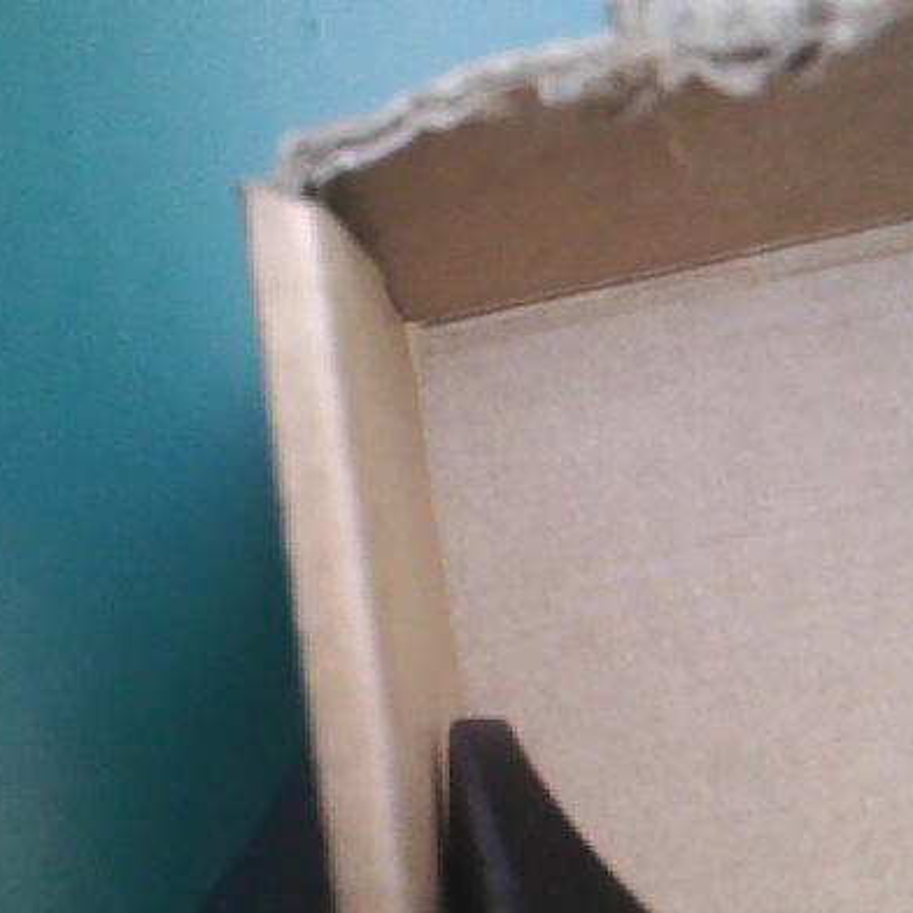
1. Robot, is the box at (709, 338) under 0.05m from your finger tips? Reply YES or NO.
NO
